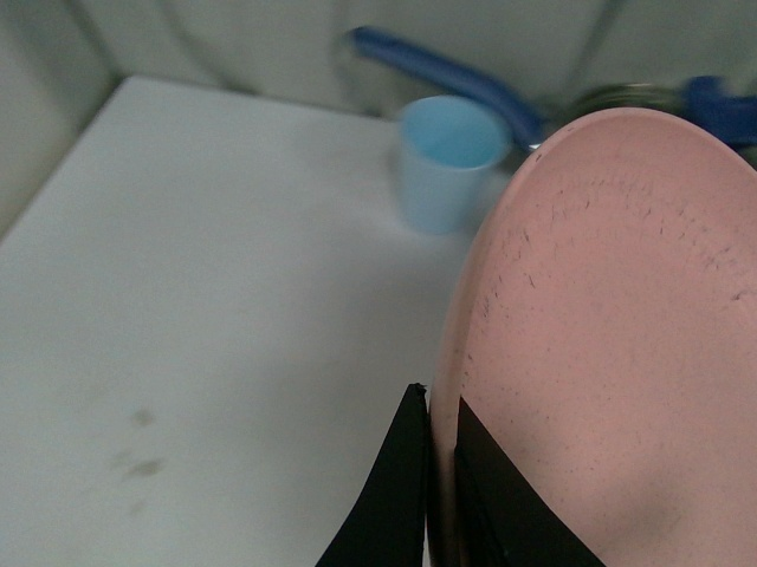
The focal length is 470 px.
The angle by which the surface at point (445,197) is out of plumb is 9°.
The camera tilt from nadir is 32°.
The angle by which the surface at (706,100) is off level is 11°.
